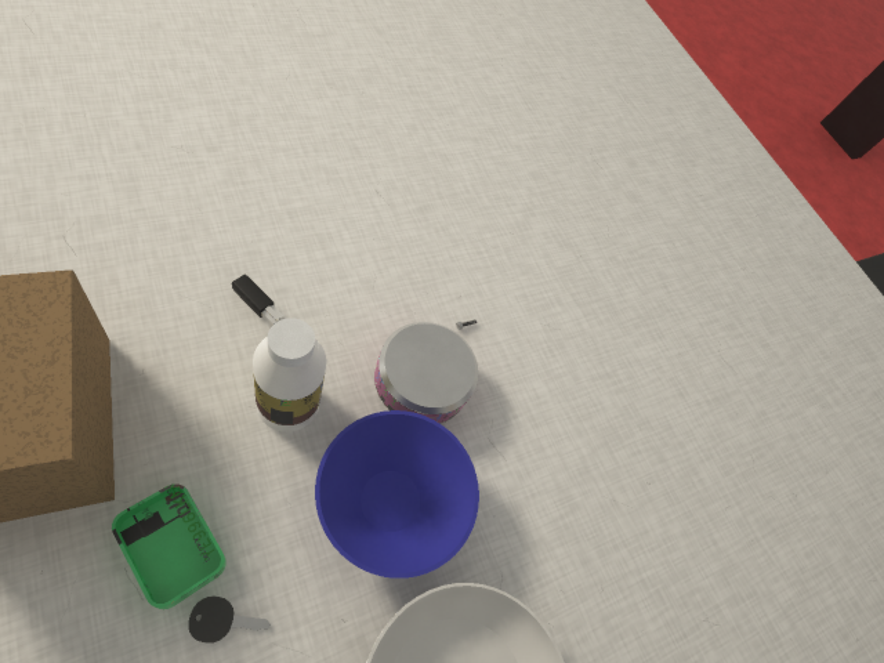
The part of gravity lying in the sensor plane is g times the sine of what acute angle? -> 32 degrees.
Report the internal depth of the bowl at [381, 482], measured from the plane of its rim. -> 38 mm.
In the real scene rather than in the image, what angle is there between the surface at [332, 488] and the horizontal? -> 50 degrees.
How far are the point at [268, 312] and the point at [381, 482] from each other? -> 172 mm.
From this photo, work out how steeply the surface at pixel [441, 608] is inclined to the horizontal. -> 40 degrees.
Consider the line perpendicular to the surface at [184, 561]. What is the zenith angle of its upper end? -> 0 degrees.
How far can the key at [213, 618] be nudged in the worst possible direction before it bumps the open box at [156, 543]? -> 7 mm.
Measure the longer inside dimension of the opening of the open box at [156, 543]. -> 66 mm.
